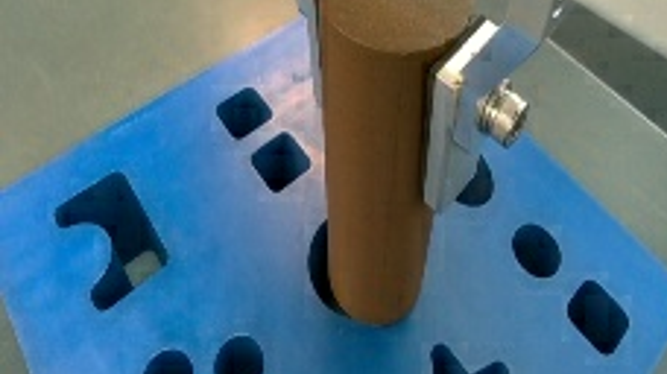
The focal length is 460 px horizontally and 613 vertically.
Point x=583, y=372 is 0.05 m above the tabletop.
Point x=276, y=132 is 0.05 m above the tabletop.
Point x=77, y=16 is 0.00 m above the tabletop.
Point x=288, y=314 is 0.05 m above the tabletop.
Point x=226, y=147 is 0.05 m above the tabletop.
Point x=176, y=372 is 0.04 m above the tabletop.
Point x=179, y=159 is 0.05 m above the tabletop.
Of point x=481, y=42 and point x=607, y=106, point x=481, y=42 is higher.
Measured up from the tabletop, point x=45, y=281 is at 0.05 m.
